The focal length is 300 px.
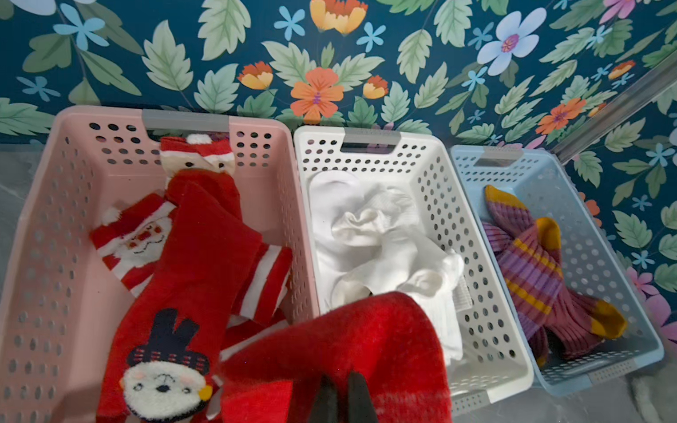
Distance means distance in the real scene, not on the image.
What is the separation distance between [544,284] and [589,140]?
45.0cm

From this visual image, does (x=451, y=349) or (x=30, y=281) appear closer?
(x=30, y=281)

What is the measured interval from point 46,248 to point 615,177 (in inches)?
35.00

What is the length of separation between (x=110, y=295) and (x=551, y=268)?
49.9 centimetres

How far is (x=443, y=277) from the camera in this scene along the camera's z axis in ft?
0.94

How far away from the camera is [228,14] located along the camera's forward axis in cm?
29.9

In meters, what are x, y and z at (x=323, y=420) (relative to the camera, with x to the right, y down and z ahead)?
(-0.003, 0.046, 0.068)

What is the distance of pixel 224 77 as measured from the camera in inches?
13.79

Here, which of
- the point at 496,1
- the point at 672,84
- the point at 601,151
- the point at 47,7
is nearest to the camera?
the point at 47,7

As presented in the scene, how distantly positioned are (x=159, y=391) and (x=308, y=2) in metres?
0.35

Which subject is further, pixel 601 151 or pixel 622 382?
pixel 601 151

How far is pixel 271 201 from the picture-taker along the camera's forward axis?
38.1cm

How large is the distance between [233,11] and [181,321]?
27.2cm

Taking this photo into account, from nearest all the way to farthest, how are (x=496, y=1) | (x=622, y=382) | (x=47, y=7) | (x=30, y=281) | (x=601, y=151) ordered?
(x=30, y=281), (x=47, y=7), (x=496, y=1), (x=622, y=382), (x=601, y=151)

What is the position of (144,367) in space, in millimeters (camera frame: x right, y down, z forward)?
(-149, 113, 232)

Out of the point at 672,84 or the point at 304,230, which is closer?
the point at 304,230

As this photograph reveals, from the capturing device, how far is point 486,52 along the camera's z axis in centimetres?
41.1

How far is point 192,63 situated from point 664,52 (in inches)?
29.08

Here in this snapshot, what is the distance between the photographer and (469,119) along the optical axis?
0.52 m

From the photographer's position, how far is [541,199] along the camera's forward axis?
478 millimetres

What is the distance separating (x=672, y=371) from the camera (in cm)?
38.3

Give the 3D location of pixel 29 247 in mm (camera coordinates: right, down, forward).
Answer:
(-235, 26, 234)

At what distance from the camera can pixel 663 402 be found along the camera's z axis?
37.6 cm
